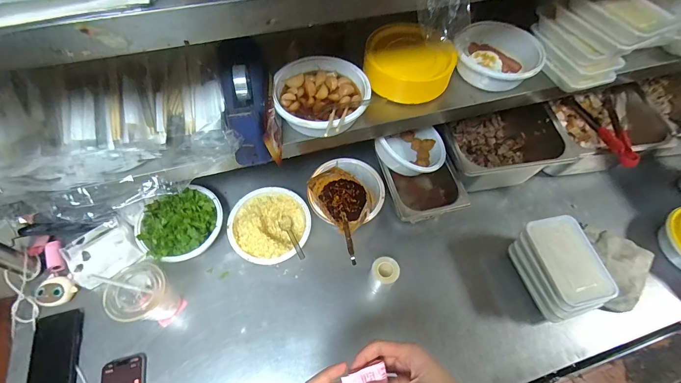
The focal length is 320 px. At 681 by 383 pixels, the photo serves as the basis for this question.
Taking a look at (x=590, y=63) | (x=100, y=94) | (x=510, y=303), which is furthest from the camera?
(x=510, y=303)

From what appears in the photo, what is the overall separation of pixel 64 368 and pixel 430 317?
2.275ft

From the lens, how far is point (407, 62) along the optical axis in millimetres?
606

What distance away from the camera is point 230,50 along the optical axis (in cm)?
53.0

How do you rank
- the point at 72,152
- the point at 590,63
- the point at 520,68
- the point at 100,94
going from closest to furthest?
the point at 72,152 < the point at 100,94 < the point at 590,63 < the point at 520,68

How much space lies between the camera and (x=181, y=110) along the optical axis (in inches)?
22.96

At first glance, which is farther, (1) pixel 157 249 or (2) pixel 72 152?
(1) pixel 157 249

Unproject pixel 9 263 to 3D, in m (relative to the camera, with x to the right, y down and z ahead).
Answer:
(-0.640, 0.139, 0.625)

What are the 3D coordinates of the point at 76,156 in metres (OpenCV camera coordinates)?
(-0.386, -0.051, 0.473)

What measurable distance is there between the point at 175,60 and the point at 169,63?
0.014 meters

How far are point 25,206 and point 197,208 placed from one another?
276 mm

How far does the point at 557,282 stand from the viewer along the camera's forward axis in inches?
23.83

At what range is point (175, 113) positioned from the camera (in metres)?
0.580

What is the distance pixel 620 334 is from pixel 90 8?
1.189 metres

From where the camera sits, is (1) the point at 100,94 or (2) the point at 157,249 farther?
(2) the point at 157,249

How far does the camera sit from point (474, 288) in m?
0.798

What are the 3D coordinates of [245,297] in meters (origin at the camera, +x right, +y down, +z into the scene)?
(-0.196, 0.218, 0.667)

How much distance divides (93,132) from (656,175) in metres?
1.258

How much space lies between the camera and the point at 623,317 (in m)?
0.797

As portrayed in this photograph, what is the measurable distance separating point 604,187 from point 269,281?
85.6 centimetres

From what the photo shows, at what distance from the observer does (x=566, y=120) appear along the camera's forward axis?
820 millimetres

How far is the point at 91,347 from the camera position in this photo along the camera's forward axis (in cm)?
60.6

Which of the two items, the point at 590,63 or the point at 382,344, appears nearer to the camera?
the point at 382,344
